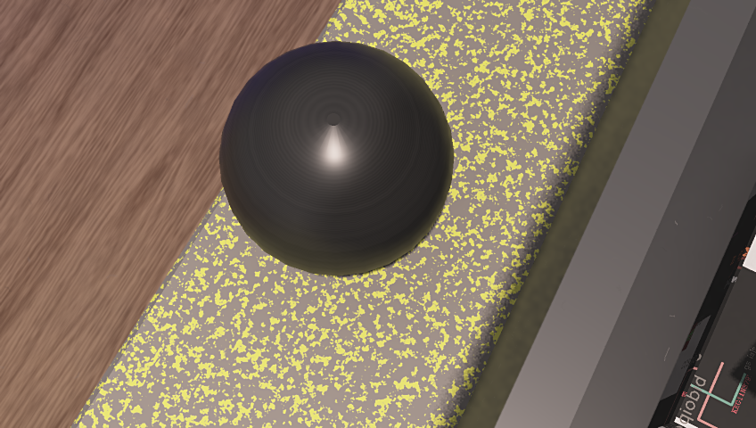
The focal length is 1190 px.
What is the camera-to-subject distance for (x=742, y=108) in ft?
1.12

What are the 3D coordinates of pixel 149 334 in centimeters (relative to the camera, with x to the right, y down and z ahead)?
(-6.3, 3.3, 32.5)

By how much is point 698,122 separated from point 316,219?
0.13 m

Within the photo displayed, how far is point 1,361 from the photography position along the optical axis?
1.22 meters

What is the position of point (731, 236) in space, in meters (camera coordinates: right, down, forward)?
(0.098, 0.006, 0.331)

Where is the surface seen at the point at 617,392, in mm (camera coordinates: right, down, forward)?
(64, 48, 319)

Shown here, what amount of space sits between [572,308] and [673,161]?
25 mm

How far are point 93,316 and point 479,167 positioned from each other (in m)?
0.96

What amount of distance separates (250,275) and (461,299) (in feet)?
0.19

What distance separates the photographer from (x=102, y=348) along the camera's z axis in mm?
1226

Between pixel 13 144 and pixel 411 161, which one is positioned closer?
pixel 411 161

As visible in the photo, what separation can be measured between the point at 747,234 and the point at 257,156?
0.422 feet

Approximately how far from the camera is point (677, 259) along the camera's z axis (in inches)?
12.94

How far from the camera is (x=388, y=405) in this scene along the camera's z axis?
32.1 cm

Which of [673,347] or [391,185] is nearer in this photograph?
[391,185]

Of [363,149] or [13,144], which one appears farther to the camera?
[13,144]

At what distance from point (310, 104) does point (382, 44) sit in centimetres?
7.5

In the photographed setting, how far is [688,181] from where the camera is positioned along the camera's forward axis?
0.34 metres

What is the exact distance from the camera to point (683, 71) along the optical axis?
0.16 meters

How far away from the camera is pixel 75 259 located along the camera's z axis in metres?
1.25

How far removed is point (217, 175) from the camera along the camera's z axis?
127.6 cm

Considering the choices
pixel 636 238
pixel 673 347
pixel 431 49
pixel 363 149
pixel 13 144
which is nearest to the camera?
pixel 636 238

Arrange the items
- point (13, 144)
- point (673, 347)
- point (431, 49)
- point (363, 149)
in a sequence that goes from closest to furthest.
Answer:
point (363, 149), point (673, 347), point (431, 49), point (13, 144)
